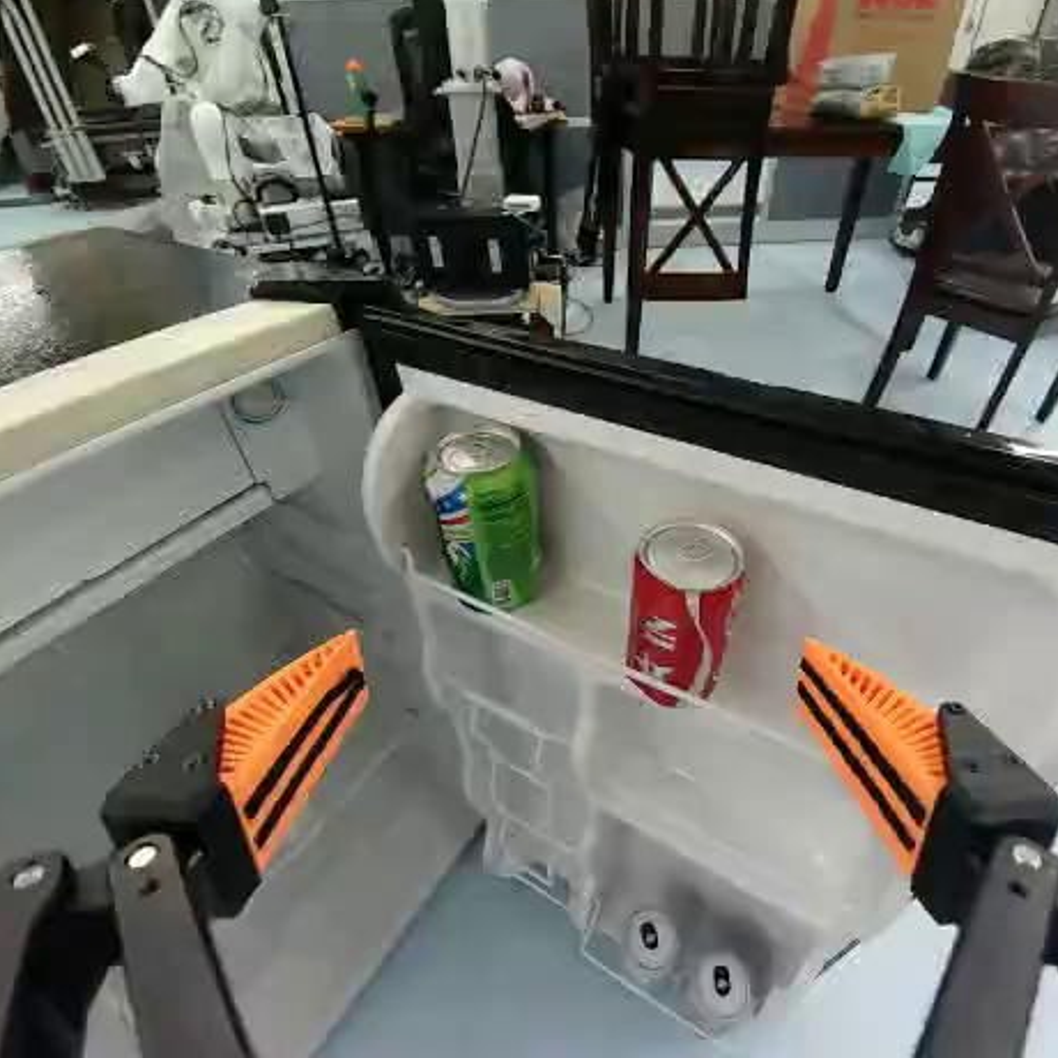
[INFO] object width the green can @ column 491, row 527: 6 cm
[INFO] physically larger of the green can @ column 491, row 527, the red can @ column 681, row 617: The green can
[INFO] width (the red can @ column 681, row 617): 5 cm
